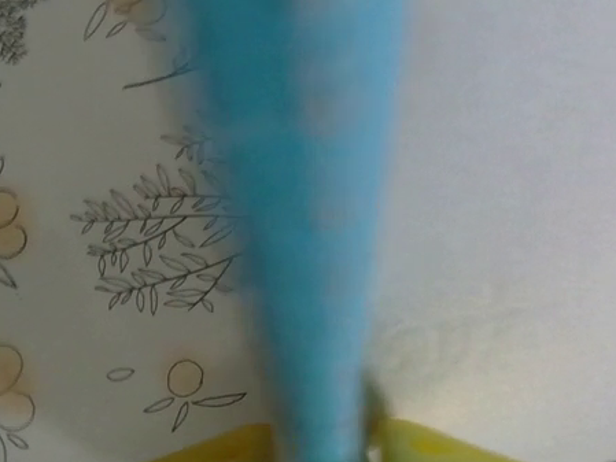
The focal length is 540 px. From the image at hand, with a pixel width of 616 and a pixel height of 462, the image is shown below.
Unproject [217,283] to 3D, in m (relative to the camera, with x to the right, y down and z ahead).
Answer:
(-0.021, 0.012, 0.122)

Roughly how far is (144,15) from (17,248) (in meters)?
0.06

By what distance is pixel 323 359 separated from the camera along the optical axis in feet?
0.38

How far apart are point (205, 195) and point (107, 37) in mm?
45

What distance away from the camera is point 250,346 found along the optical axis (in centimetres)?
12.0

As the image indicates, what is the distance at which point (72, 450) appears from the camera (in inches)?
4.63

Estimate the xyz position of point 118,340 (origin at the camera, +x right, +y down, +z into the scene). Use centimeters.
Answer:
(-4.3, 2.5, 12.1)

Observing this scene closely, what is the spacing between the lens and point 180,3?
0.13 meters

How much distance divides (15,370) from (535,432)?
4.66 inches

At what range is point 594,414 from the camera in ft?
0.39

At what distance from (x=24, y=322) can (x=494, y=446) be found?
110mm

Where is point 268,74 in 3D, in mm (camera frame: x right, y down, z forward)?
(-9, -36, 126)

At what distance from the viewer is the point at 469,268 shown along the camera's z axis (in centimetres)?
12.2

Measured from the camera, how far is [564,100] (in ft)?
0.42

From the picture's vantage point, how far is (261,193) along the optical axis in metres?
0.12

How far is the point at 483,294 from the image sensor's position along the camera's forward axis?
121 millimetres

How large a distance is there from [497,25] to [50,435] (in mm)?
141
